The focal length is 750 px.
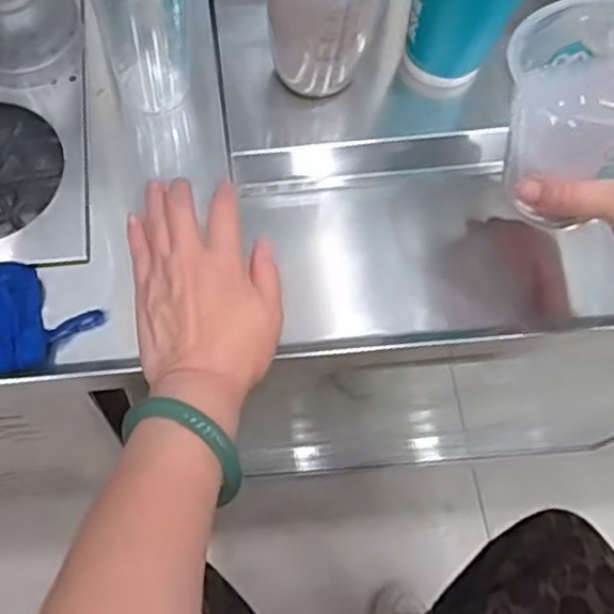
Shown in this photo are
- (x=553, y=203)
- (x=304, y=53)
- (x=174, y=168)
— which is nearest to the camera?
(x=553, y=203)

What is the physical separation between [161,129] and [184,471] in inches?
14.23

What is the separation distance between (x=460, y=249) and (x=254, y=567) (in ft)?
2.234

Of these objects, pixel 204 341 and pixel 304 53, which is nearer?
pixel 204 341

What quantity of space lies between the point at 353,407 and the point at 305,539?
236 millimetres

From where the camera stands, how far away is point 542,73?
0.422 m

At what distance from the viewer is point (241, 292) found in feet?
1.432

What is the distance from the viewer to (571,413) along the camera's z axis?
1.182 meters

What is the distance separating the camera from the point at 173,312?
436 millimetres

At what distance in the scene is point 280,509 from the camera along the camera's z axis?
1.126 metres

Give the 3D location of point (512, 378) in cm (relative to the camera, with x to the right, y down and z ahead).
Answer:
(29.9, 10.5, 121.1)

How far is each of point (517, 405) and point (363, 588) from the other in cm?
35.6

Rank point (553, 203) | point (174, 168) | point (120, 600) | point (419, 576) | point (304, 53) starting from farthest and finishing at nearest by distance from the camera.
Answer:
point (419, 576) > point (174, 168) > point (304, 53) > point (553, 203) > point (120, 600)

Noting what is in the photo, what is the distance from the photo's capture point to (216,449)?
383 mm

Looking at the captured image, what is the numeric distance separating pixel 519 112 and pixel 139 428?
0.853 ft

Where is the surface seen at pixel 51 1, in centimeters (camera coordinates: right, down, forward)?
(-19.0, -22.9, 52.4)

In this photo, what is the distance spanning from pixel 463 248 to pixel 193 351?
9.67 inches

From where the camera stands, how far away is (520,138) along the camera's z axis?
16.64 inches

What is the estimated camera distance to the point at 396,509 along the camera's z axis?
3.813 ft

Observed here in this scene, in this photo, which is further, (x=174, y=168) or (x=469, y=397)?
(x=469, y=397)

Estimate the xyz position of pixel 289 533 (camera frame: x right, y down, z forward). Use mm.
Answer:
(-32, 326, 1120)

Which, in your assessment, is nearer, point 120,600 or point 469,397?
point 120,600

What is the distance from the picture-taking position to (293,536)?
44.04 inches
